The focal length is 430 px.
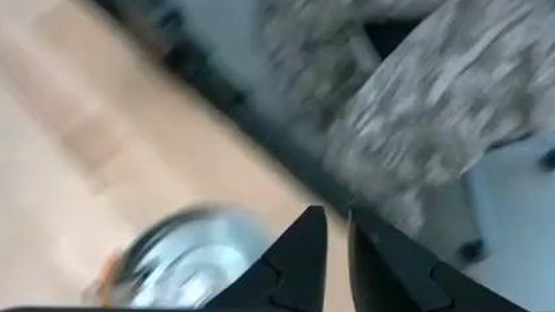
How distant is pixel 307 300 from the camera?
62 millimetres

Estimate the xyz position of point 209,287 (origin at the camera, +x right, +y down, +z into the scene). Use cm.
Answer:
(-2.8, 5.5, 18.1)

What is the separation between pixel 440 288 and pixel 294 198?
0.233 m

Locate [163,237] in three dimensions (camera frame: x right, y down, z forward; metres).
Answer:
(-0.051, 0.036, 0.193)

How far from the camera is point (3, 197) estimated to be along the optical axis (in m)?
0.308

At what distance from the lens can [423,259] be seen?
0.242 feet

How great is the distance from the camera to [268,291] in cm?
6.4

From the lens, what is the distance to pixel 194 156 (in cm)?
31.6

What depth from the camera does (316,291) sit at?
0.214 feet

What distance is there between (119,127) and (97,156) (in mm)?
28

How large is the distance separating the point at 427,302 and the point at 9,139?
13.97 inches

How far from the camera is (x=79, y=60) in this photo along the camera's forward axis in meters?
0.369

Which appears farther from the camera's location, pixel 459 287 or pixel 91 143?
pixel 91 143

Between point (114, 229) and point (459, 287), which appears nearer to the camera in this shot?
point (459, 287)

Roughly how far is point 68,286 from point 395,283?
0.263 m

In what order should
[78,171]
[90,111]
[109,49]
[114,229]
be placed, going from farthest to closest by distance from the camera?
[109,49] > [90,111] > [78,171] > [114,229]

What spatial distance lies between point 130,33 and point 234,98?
0.408ft

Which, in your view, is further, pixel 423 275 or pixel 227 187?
pixel 227 187

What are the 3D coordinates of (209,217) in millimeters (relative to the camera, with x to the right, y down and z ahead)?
(-31, 28, 196)

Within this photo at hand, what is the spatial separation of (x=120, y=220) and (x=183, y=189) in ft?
0.149

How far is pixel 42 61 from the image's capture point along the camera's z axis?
1.218ft

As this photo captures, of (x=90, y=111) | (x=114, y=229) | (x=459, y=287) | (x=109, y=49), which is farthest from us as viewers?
(x=109, y=49)

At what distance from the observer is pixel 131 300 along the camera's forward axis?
0.180 m
